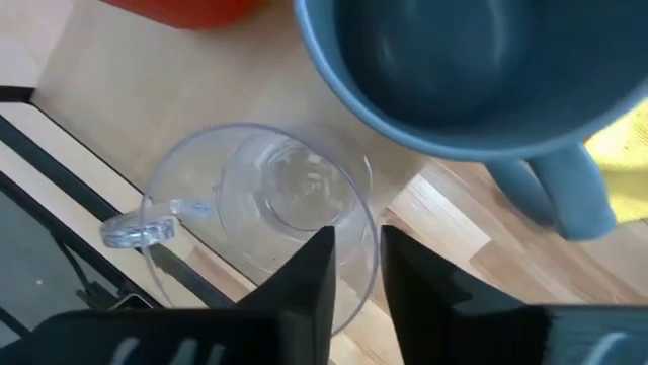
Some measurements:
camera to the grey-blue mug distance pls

14.0cm

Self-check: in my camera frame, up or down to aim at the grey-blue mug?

Up

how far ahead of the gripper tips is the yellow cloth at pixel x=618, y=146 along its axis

14.6cm

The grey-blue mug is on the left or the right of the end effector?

Right

